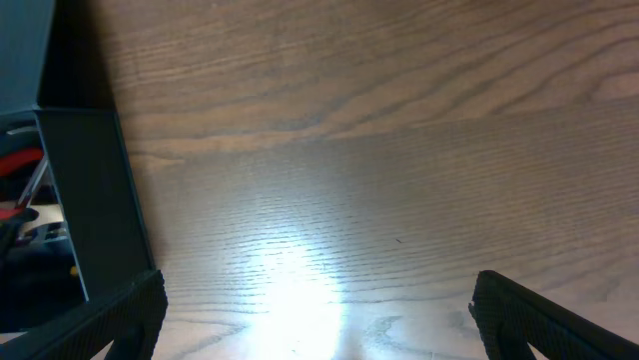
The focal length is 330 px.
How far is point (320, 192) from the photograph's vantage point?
0.304m

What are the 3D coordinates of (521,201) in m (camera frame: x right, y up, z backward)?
(0.180, -0.020, -0.282)

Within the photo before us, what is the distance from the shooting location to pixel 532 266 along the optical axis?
0.955 feet

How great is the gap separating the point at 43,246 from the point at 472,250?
44.5 centimetres

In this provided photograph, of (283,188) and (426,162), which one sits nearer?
(426,162)

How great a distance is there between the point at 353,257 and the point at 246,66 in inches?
8.03

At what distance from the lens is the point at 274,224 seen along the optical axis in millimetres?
316

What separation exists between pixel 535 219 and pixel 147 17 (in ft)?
1.296

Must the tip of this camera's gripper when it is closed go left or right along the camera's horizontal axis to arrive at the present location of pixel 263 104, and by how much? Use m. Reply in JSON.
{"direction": "left", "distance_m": 0.049}

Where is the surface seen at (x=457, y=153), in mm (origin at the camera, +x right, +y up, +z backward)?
(123, 22, -282)

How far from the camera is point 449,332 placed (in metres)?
0.313

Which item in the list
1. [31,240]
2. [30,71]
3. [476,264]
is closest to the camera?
[30,71]

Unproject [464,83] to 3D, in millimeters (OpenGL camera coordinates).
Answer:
(125, 80, -271)

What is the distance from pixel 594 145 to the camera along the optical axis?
0.267 m

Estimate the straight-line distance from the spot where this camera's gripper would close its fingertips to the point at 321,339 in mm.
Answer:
271

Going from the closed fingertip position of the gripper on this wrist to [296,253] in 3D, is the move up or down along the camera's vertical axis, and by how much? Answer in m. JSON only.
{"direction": "down", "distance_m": 0.039}

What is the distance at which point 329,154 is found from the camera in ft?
0.974

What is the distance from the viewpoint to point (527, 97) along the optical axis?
0.267m

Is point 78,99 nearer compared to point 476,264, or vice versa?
point 476,264

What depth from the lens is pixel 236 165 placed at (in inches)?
12.22

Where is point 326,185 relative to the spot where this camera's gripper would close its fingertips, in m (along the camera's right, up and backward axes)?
(0.010, 0.028, -0.208)

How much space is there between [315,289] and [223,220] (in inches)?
4.51

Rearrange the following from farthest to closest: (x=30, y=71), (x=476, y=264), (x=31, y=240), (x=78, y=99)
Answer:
(x=31, y=240)
(x=78, y=99)
(x=476, y=264)
(x=30, y=71)

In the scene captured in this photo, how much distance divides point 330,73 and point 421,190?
0.433ft

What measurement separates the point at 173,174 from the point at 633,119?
405 mm

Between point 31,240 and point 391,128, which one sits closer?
point 391,128

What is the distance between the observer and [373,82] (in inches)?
11.04
